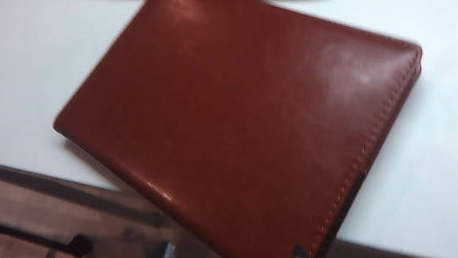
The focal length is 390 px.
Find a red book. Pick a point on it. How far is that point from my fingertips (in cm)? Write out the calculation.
Where the fingertips would meet: pixel (229, 243), depth ≈ 9.6 cm
Red book: pixel (244, 144), depth ≈ 22.3 cm
Forward = object depth - fingertip depth = 22.3 - 9.6 = 12.7 cm
Right of the fingertips ≈ -0.3 cm
Down from the fingertips ≈ -0.6 cm
Straight-line distance = √(forward² + right² + down²) = √(12.7² + (-0.3)² + (-0.6)²) = 12.7 cm
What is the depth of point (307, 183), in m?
0.198
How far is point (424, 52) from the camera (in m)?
0.232
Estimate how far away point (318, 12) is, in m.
0.277
